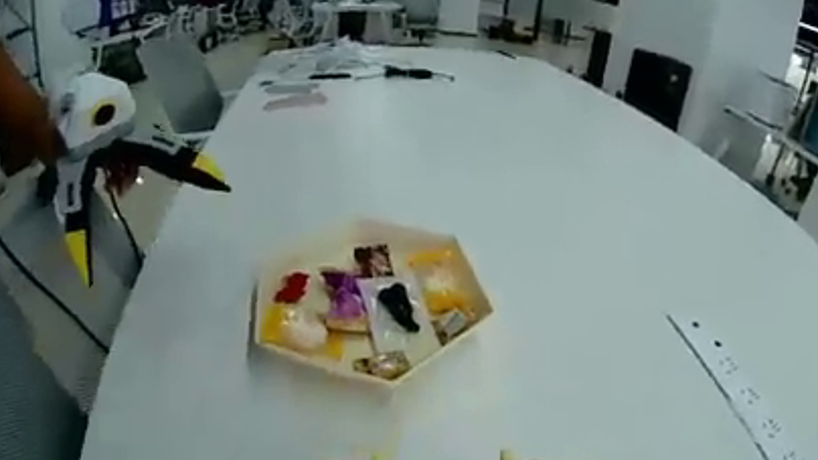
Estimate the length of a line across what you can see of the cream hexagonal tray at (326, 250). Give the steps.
Physical size: about 20.8 cm
Edges: (257, 280), (482, 323)
Apparent size = sqrt((482 - 257)^2 + (323 - 280)^2) = 229 px
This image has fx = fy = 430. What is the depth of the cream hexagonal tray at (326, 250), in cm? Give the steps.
Depth = focal length * physical size / apparent size = 430 * 20.8 / 229 = 39.1 cm
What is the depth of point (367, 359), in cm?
33.4
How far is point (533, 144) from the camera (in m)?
0.79
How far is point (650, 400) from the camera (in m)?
0.34
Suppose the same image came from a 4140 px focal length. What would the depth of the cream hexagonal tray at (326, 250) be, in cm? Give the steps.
Depth = focal length * physical size / apparent size = 4140 * 20.8 / 229 = 376.0 cm
